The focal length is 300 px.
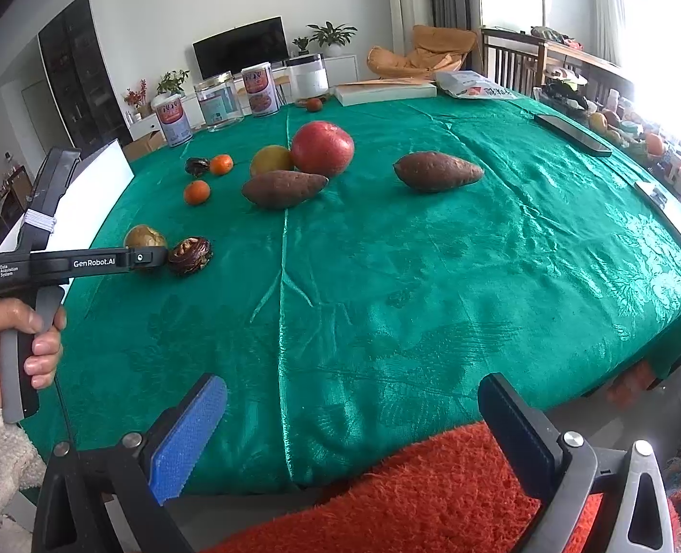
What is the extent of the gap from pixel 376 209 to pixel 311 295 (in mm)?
110

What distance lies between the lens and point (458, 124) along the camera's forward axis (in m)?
0.409

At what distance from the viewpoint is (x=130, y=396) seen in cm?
17.0

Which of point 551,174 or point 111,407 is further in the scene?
point 551,174

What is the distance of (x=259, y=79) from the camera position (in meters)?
0.510

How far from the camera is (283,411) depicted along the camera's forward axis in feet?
0.511

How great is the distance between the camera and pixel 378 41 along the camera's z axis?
2.224m

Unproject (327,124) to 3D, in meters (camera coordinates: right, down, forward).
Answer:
(-0.015, -0.165, 0.293)

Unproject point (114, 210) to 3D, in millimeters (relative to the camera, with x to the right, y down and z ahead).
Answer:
(-402, -122, 407)

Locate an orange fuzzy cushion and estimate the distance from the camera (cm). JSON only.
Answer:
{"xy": [419, 503], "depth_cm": 8.5}

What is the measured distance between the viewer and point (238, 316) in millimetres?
208

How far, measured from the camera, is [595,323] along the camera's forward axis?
0.508ft

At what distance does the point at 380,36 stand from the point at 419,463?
321.6 cm

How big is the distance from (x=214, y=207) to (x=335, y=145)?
0.157 metres

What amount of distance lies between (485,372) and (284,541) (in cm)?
13.9

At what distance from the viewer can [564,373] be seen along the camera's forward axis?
0.463 feet

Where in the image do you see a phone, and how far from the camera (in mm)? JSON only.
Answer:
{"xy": [573, 134], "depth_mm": 363}

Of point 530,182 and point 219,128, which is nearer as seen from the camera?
point 530,182

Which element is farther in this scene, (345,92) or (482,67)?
(482,67)
